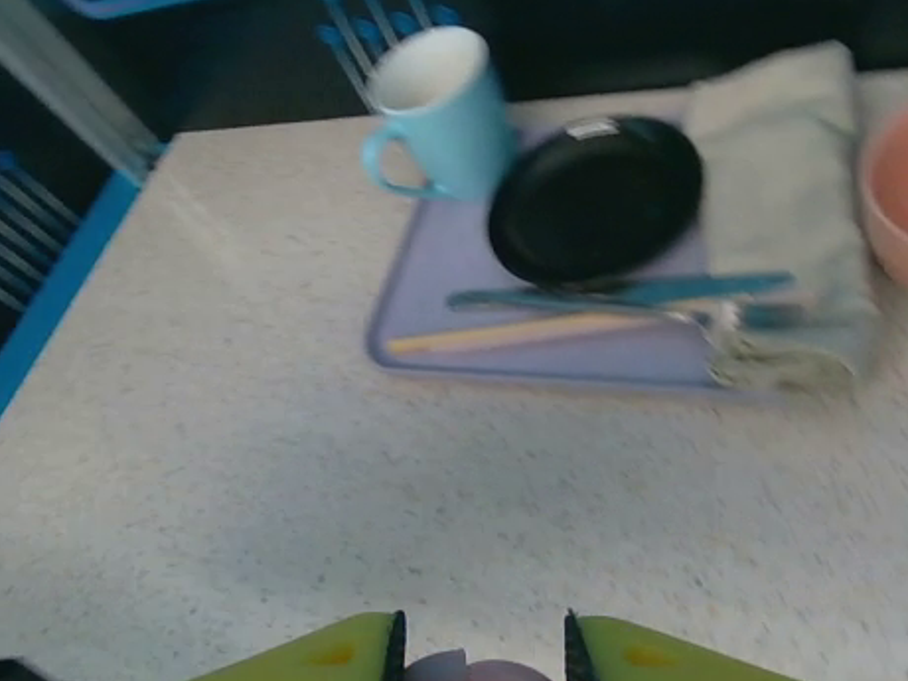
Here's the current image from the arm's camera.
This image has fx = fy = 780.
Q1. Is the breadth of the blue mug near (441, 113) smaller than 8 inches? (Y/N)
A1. Y

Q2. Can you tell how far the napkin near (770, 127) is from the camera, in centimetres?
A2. 48.0 centimetres

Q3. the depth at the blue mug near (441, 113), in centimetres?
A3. 50.0 centimetres

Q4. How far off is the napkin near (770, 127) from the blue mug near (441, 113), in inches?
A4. 8.2 inches

